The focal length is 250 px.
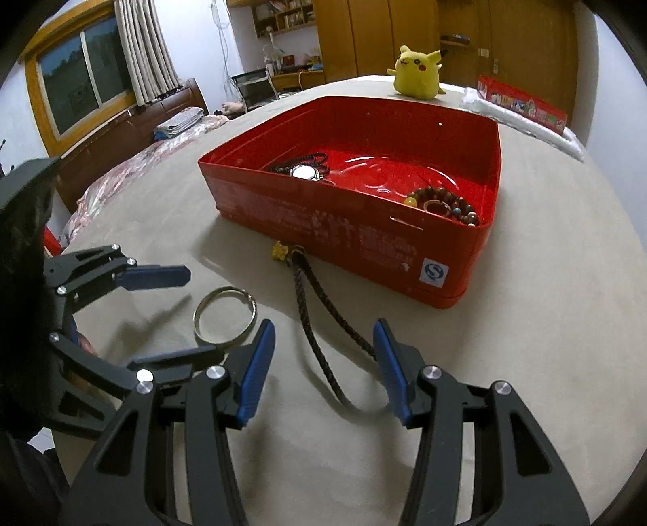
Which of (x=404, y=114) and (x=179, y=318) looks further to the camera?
(x=404, y=114)

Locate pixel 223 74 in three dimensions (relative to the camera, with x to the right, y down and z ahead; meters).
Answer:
(-1.202, -2.274, 2.125)

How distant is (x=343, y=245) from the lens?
15.8 centimetres

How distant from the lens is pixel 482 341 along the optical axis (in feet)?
0.409

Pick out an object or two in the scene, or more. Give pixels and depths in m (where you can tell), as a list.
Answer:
- dark braided cord [306,322]
- yellow plush toy [418,73]: 0.446 m
- brown bead bracelet [445,202]
- red carton [521,103]
- bangle [224,315]
- red box [343,242]: 0.157 m

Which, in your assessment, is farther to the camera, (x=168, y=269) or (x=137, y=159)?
(x=137, y=159)

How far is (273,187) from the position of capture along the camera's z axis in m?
0.159

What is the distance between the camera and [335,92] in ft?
2.073

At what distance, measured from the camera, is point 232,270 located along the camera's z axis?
191 millimetres

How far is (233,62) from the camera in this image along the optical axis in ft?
6.982

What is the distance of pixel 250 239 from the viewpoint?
8.38 inches

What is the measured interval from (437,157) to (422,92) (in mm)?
399

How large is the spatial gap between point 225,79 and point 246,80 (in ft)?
2.419

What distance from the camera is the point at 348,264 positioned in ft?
0.555

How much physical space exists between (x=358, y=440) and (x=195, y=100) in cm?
298.4

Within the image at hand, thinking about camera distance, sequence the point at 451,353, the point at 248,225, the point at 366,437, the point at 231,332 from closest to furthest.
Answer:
the point at 366,437
the point at 451,353
the point at 231,332
the point at 248,225

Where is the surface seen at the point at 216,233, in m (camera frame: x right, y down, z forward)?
(-0.106, -0.031, 0.228)

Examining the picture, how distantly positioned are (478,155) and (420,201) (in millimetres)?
121
